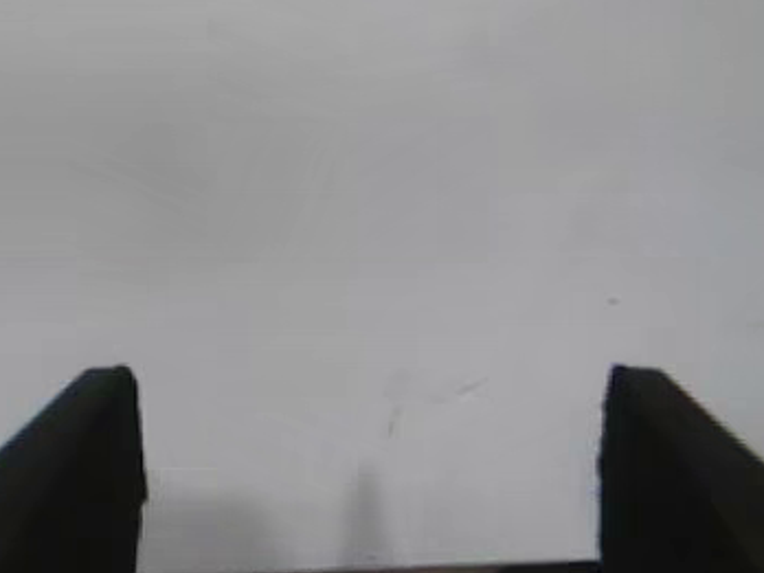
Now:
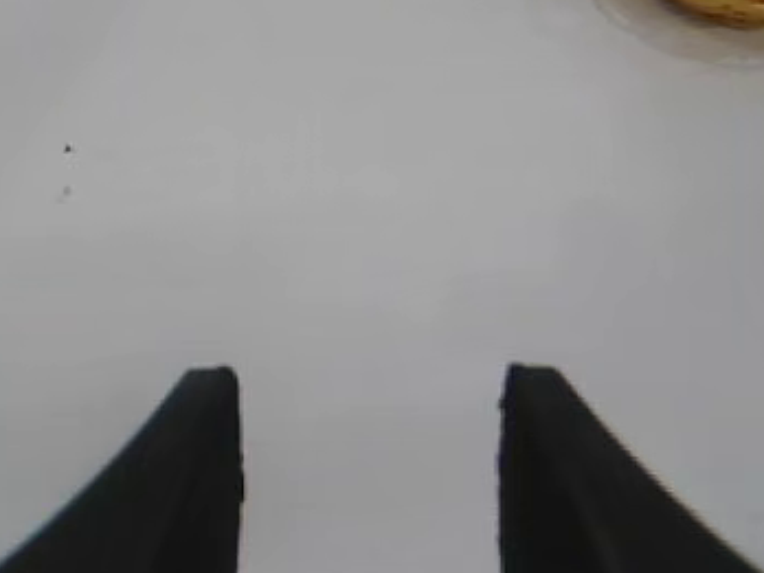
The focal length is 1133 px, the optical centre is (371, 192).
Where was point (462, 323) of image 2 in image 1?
[539, 104]
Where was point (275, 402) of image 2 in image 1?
[325, 177]
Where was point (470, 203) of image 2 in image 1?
out of view
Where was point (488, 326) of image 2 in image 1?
[568, 109]
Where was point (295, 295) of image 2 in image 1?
[354, 54]
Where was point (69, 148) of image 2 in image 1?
out of view
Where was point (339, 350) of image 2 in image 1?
[399, 123]
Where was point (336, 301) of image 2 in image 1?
[400, 66]
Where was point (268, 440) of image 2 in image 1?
[316, 218]
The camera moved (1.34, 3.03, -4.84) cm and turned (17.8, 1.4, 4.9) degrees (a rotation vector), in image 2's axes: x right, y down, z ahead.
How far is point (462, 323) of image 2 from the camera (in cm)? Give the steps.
Same point in image 1: (539, 104)
Lens distortion: small
With the camera's turn undone = (539, 104) rotated by (-17.8, -1.4, -4.9) degrees = (521, 447)
Disparity in y = 447 - 323 = 124 px
Pixels from centre = 447 - 192 = 255 px
Depth = (focal length * move down - pixels from centre * move ahead) / disparity = (1133 * 3.03 - 255 * (-4.84)) / 124 = (3432.99 - (-1234.2)) / 124 = 4667.19 / 124 = 37.6 cm
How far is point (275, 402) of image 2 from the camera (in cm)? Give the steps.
Same point in image 1: (325, 177)
Lens distortion: small
With the camera's turn undone = (325, 177) rotated by (-17.8, -1.4, -4.9) degrees = (309, 545)
Disparity in y = 545 - 402 = 143 px
Pixels from centre = 545 - 192 = 353 px
Depth = (focal length * move down - pixels from centre * move ahead) / disparity = (1133 * 3.03 - 353 * (-4.84)) / 143 = (3432.99 - (-1708.52)) / 143 = 5141.51 / 143 = 36.0 cm
